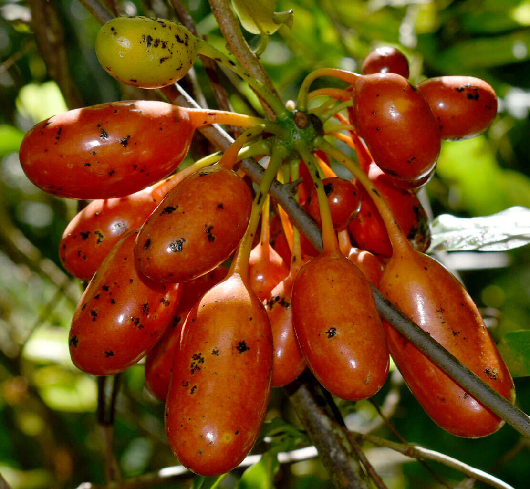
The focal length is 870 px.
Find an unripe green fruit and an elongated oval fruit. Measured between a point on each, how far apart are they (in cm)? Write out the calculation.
Unripe green fruit: at (146, 51), depth ≈ 11.2 cm
Elongated oval fruit: at (219, 379), depth ≈ 10.7 cm
Offset across the image ≈ 4.2 cm
Depth offset = 11.2 - 10.7 = 0.5 cm
Distance = sqrt(offset across the image^2 + depth offset^2) = sqrt(4.2^2 + 0.5^2) = 4.2 cm
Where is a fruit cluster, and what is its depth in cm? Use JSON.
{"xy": [220, 221], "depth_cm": 11.0}
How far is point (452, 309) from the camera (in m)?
0.118
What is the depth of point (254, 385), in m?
0.109
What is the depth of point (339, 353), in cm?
10.8
